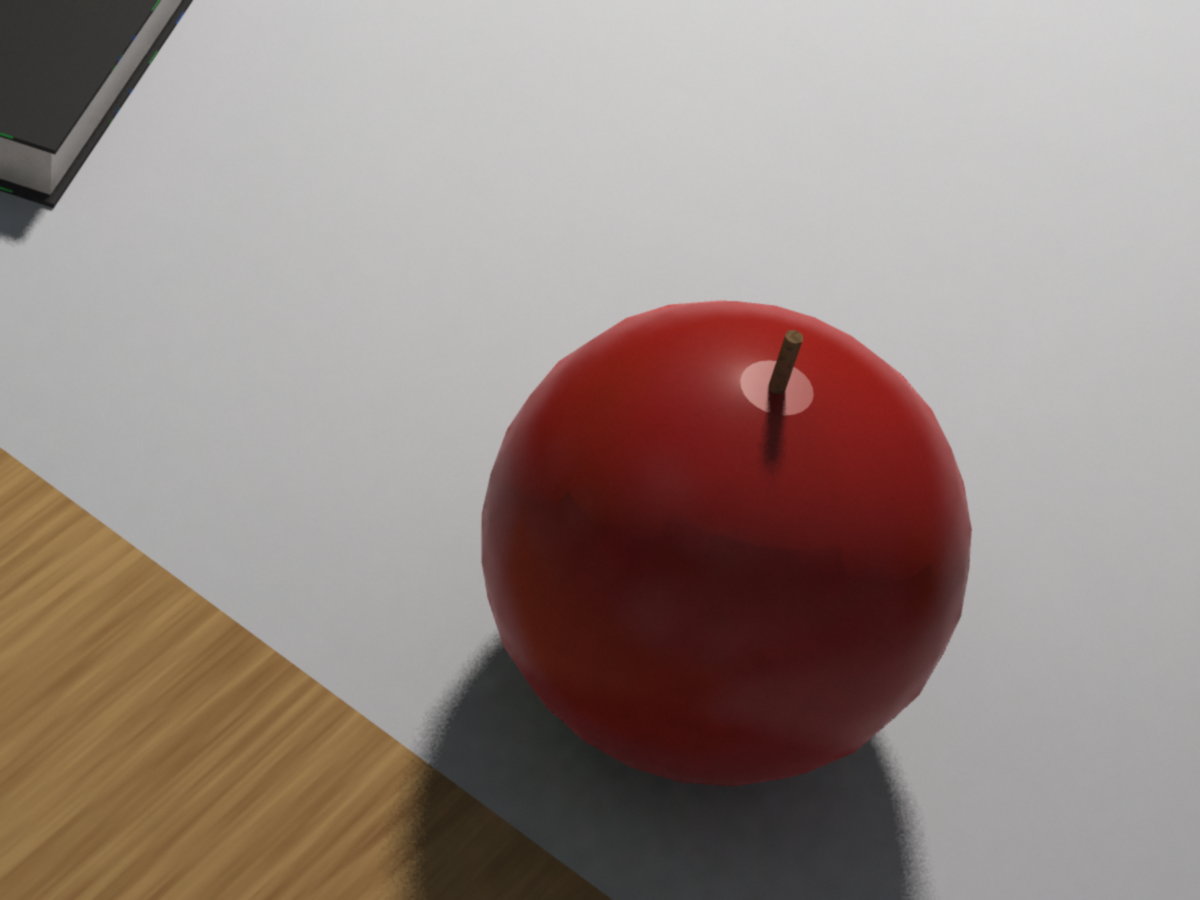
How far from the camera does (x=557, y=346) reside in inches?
17.13

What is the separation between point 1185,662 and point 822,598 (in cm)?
10.6

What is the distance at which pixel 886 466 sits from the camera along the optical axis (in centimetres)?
34.1

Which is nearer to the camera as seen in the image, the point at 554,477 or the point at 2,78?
the point at 554,477

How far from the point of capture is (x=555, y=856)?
363mm

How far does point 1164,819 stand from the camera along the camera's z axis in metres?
0.389

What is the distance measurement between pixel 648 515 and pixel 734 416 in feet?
0.061

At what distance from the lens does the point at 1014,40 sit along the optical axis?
522mm

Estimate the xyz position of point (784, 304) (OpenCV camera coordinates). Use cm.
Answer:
(3.4, -2.7, 45.3)

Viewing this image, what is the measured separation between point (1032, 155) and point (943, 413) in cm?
8.1

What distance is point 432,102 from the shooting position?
47.3 cm

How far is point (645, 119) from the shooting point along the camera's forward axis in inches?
18.97

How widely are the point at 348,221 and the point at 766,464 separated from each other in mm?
139

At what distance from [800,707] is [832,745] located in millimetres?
13

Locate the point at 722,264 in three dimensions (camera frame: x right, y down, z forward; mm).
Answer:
(23, -35, 457)

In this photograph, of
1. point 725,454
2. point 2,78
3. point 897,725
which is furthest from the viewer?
point 2,78

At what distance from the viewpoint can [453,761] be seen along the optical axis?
0.371 meters

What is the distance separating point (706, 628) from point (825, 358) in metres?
0.045

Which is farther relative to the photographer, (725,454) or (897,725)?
(897,725)

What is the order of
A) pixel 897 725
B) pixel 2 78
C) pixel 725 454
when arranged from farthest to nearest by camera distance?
pixel 2 78 → pixel 897 725 → pixel 725 454

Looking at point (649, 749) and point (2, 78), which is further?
point (2, 78)

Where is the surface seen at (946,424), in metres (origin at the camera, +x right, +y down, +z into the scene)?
(0.062, -0.005, 0.440)

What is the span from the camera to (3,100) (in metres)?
0.431
